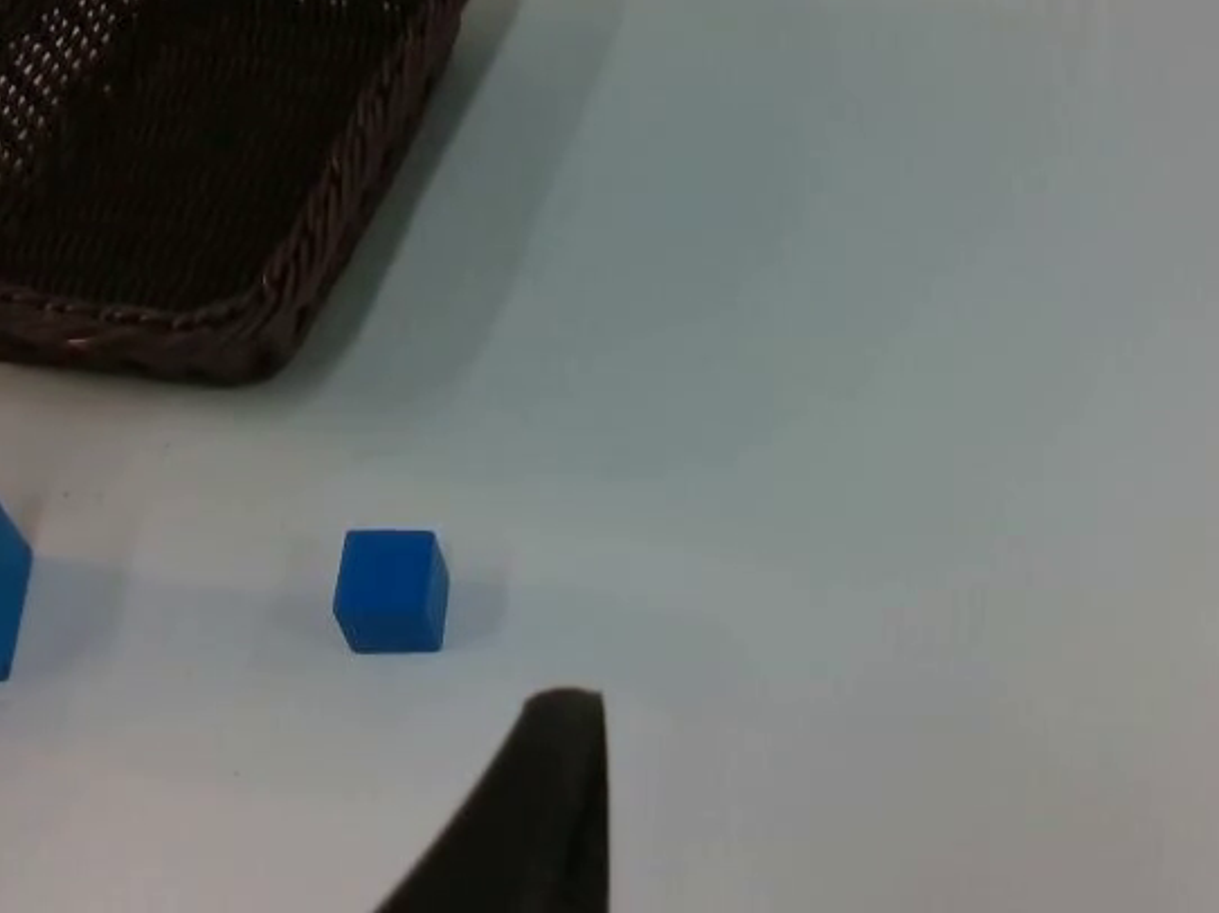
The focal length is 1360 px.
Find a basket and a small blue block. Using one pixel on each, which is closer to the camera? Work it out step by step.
Basket: pixel (385, 115), depth ≈ 52.0 cm
Small blue block: pixel (390, 590), depth ≈ 43.1 cm
Compare the depths: 43.1 < 52.0
Closer: small blue block
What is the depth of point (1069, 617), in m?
0.451
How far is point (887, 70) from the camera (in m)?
0.634
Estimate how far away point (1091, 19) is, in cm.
65.2
